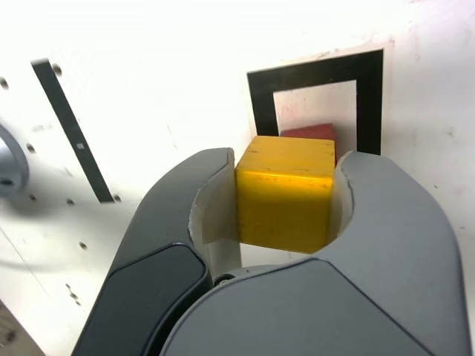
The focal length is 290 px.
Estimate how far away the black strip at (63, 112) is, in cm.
27.5
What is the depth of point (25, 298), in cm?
45.8
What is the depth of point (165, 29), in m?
0.220
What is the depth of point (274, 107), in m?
0.233
